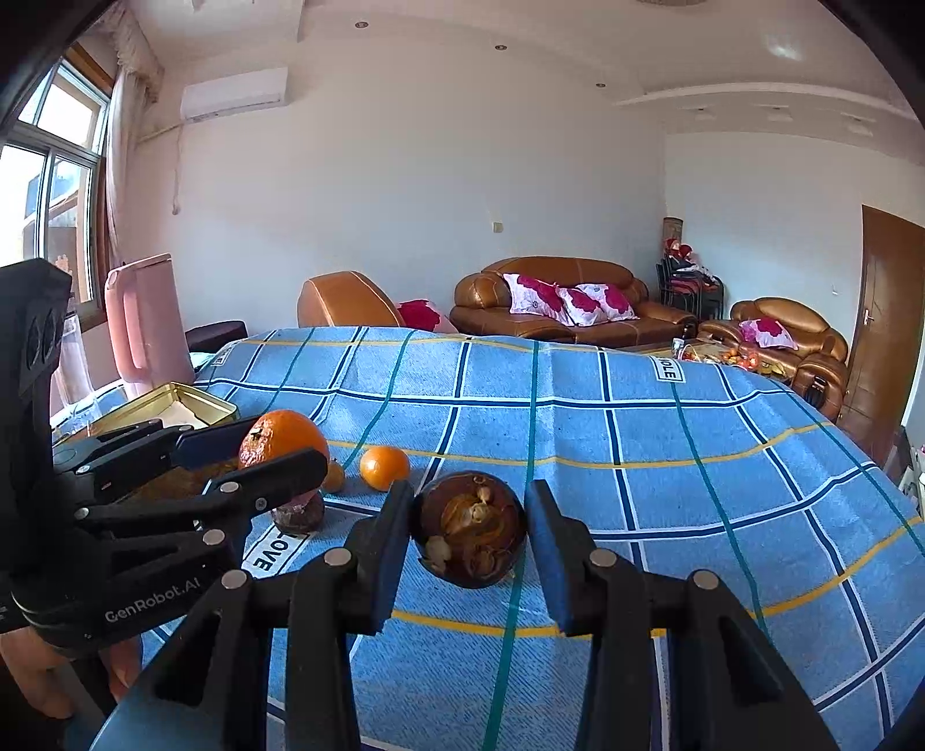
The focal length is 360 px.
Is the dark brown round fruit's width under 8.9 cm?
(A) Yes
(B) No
(A) Yes
